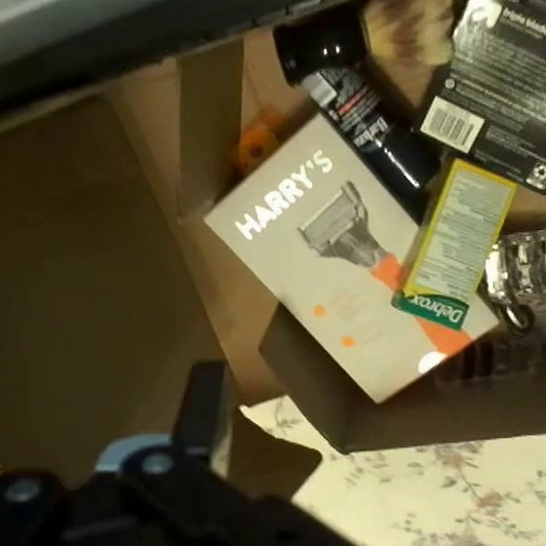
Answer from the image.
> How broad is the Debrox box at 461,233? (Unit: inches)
1.8
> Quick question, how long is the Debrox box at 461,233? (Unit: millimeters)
101
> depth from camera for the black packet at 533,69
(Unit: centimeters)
43.2
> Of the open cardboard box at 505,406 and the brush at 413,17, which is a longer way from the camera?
open cardboard box
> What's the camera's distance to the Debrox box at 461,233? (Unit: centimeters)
47.6
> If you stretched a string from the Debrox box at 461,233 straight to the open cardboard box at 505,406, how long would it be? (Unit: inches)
4.7
